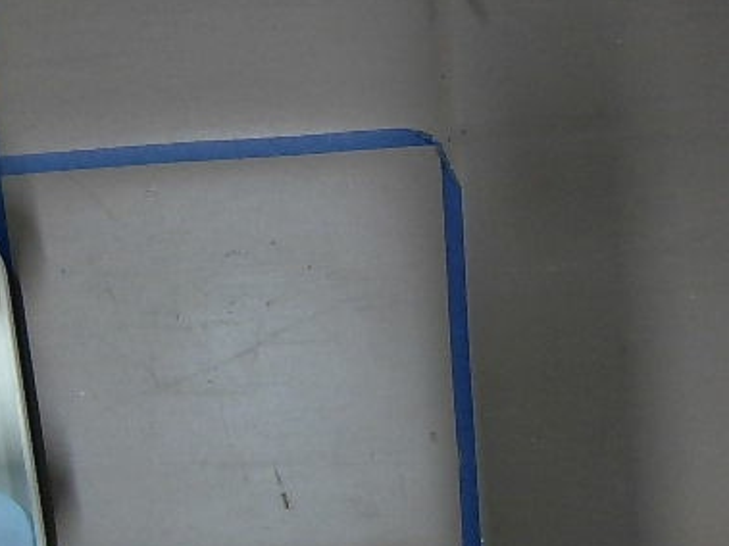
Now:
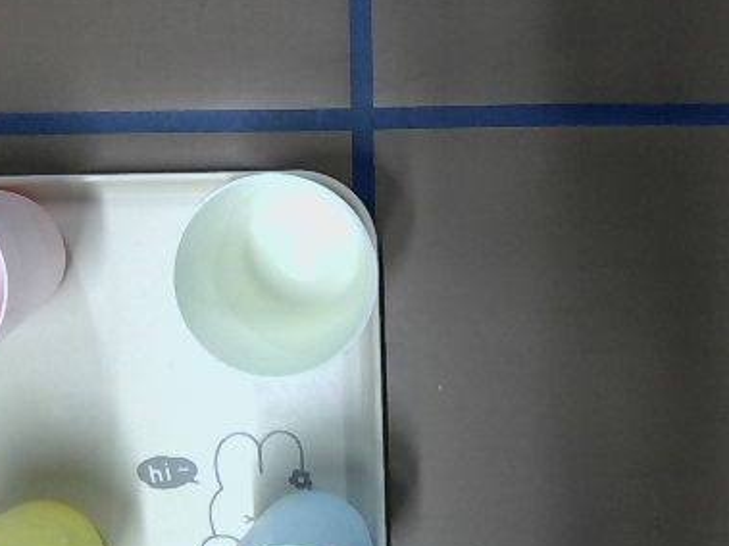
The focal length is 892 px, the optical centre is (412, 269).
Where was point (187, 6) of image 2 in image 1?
out of view
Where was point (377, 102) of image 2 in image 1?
[1, 152]
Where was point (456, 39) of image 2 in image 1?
[62, 92]
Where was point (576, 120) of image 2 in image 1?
[174, 156]
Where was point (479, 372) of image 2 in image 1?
[117, 378]
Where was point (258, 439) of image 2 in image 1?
out of view
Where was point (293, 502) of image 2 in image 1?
out of view
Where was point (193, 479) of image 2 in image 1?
out of view
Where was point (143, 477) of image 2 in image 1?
out of view
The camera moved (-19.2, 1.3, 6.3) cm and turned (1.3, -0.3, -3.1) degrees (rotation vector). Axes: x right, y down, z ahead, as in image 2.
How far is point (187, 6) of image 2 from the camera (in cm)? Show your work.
Same point in image 1: out of view, so can't triangulate
Depth ~ 39.6 cm
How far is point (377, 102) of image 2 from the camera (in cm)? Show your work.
Same point in image 1: (1, 152)
Lens distortion: small
Corrected for the turn = (1, 152) rotated by (-1.3, 0.3, 3.1) degrees = (14, 151)
Shift in x = 14 - 377 = -363 px
Pixels from centre = 14 - 412 = -398 px
Depth = (focal length * move right - pixels from centre * move ahead) / shift = (892 * (-19.2) - (-398) * 6.3) / (-363) = (-17126.4 - (-2507.4)) / (-363) = -14619 / (-363) = 40.3 cm
